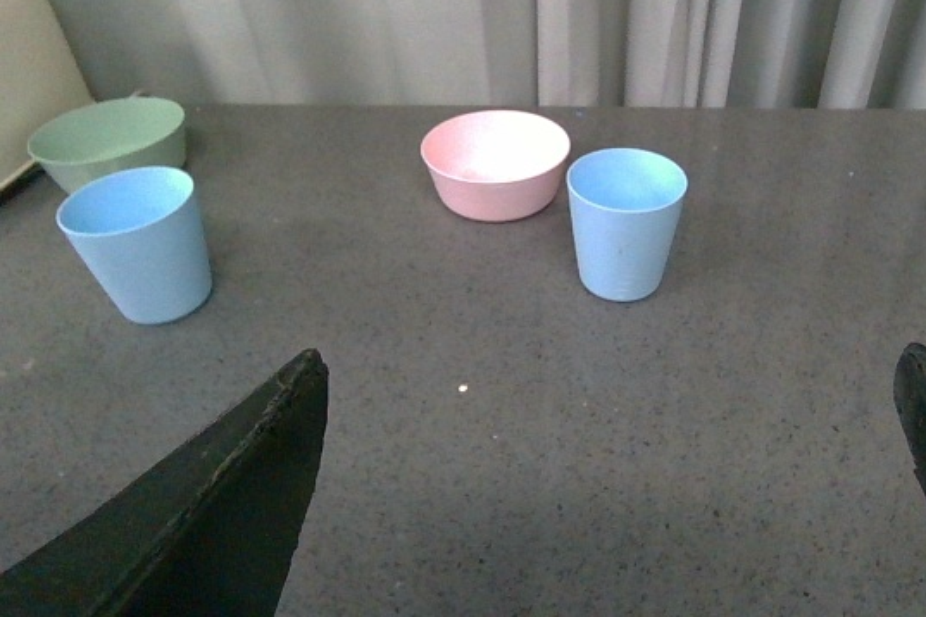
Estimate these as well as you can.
Determine whether the cup at [626, 193] is narrower than 4in. Return a boolean.
Answer: true
how far away is the cup at [626, 193] from the camera in this shot
Measure in inches.
Answer: 19.2in
Depth of the green bowl at [112, 135] from the viewer (inches)?
Answer: 25.5in
In the real world, how long is the cup at [626, 193] (inches)?
Answer: 4.2in
